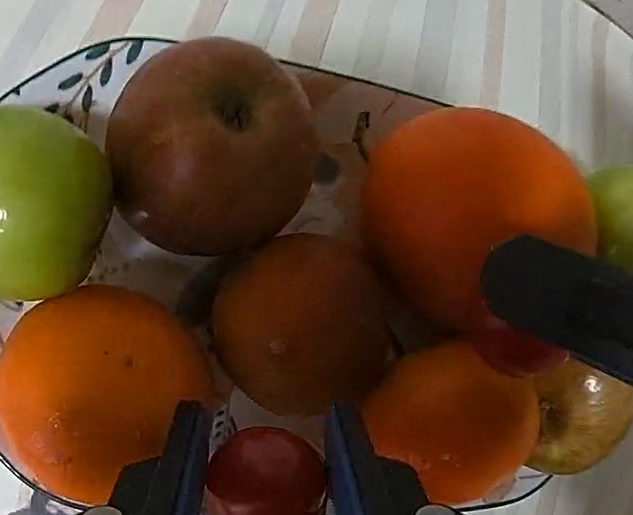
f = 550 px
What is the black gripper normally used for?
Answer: It is used for grasping and picking up objects.
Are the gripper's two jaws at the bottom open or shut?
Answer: Open
Report the depth value at the patterned plate located at x=82, y=75. Use centimetres. Round it. Don't use digits.
Answer: Sixteen centimetres.
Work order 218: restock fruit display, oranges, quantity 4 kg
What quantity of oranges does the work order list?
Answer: 4 kg
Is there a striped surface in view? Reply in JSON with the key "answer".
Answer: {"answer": "yes"}
